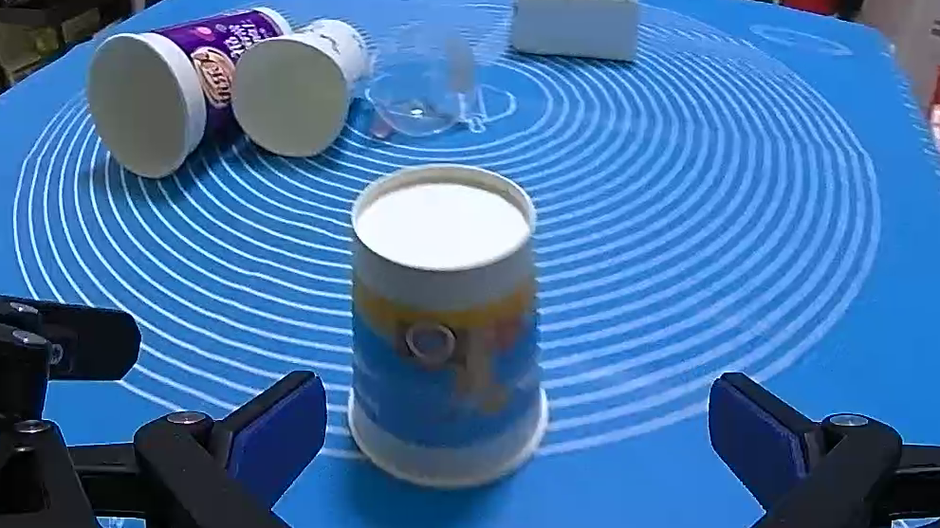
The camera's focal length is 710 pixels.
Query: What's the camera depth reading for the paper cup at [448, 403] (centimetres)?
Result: approx. 19.7 cm
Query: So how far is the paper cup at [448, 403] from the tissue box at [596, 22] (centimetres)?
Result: approx. 35.2 cm
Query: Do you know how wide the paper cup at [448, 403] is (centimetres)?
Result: approx. 5.2 cm
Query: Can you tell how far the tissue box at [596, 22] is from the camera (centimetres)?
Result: approx. 48.3 cm
